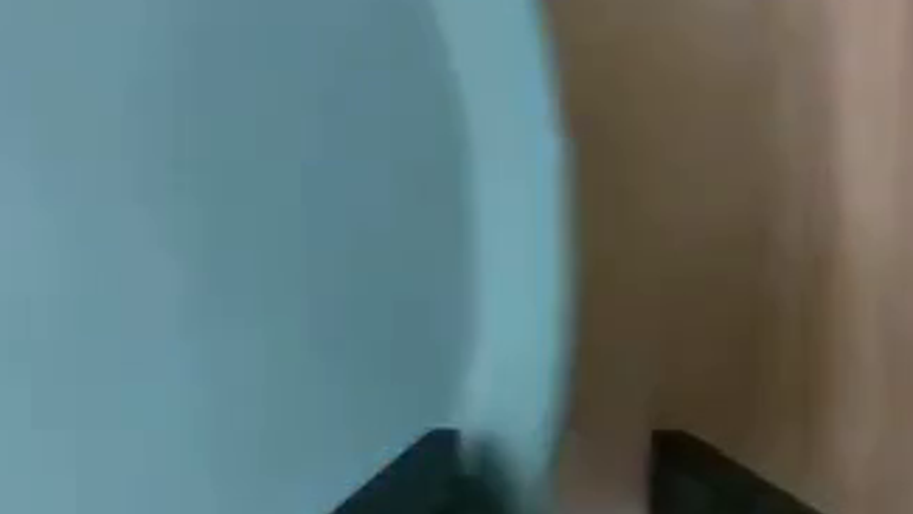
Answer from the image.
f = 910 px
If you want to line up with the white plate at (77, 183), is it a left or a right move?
left
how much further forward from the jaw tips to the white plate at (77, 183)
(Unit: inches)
0.5 in
